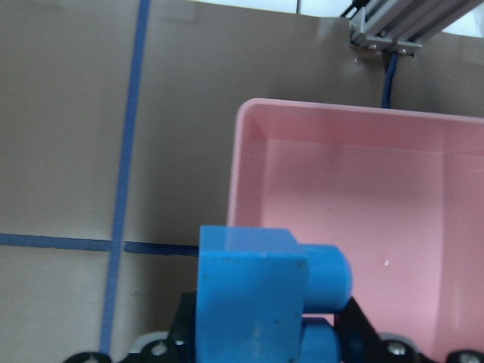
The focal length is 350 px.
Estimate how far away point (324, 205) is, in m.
0.339
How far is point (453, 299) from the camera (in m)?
0.349
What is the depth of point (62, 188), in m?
0.320
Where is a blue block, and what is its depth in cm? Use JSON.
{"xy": [252, 268], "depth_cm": 11.0}
